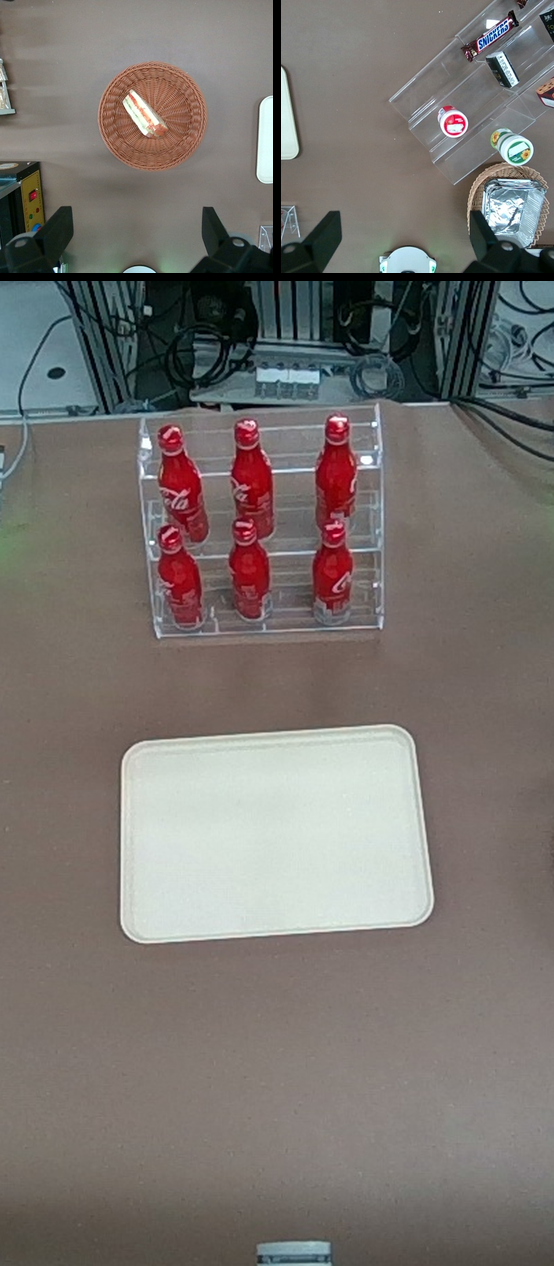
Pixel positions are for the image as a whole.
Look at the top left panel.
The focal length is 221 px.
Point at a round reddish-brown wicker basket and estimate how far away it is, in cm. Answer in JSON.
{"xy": [182, 90], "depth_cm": 61.2}
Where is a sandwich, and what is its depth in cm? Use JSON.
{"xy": [144, 114], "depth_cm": 54.4}
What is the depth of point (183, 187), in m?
0.688
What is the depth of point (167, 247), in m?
0.725
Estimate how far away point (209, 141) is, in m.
0.662
